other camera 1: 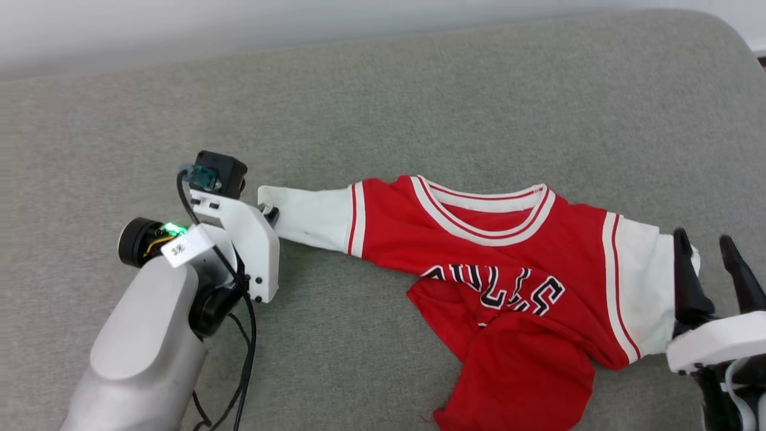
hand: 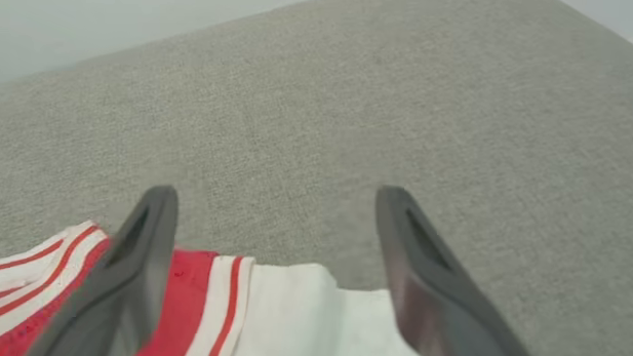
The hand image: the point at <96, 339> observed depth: 3 inches
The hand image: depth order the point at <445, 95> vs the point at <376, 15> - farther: the point at <376, 15>
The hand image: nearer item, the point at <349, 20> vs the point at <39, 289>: the point at <39, 289>
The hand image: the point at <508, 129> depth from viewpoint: 11 inches
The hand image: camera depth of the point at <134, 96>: 13 inches
